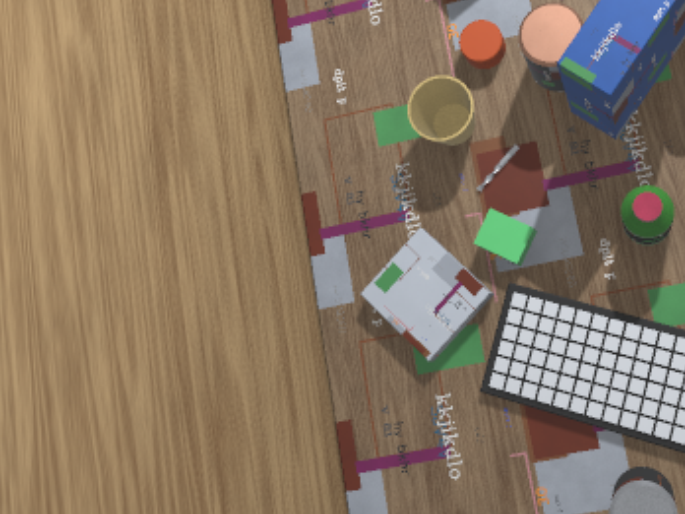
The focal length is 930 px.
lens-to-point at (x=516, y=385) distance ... 105.0 centimetres.
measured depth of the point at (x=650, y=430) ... 99.8 centimetres.
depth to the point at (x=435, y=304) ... 107.6 centimetres.
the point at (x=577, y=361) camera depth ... 103.3 centimetres.
